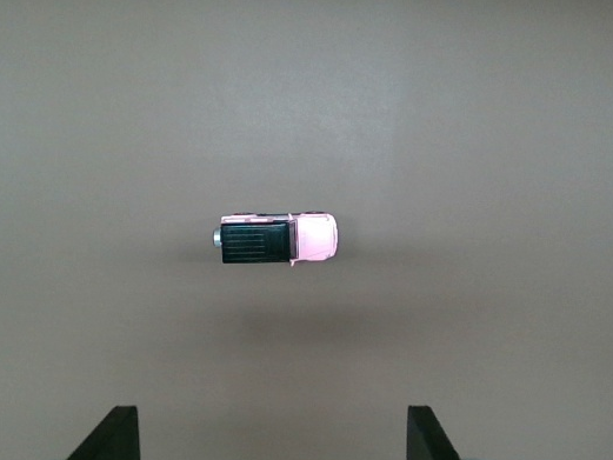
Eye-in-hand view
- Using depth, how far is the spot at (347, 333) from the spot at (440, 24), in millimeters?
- approximately 351 mm
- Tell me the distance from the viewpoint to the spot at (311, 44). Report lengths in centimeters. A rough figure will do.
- approximately 48 cm
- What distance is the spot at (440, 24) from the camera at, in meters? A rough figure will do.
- approximately 0.48 m
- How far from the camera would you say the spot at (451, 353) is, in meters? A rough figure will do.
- approximately 0.53 m
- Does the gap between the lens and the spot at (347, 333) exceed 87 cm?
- no
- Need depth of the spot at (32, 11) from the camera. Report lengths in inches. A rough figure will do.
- approximately 19 in
